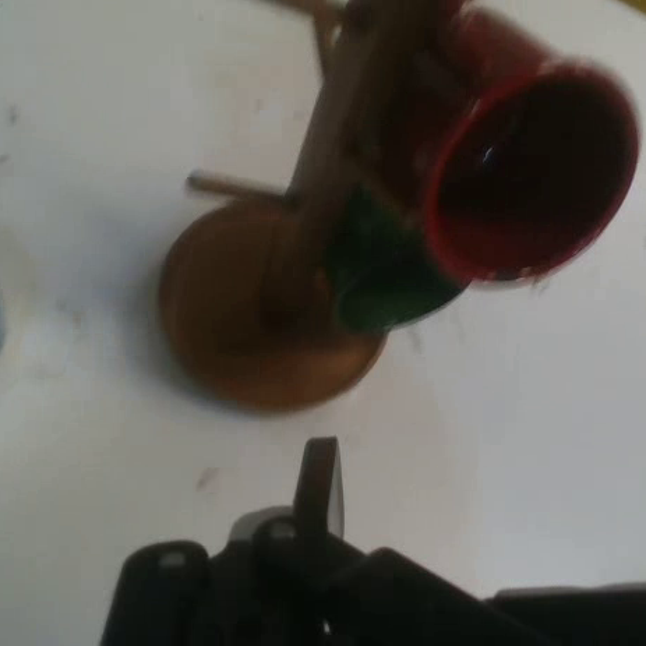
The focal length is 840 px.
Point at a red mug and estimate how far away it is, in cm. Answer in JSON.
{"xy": [508, 137], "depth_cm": 42.3}
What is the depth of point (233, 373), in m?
0.520
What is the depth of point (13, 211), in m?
0.534
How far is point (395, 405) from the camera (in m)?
0.553
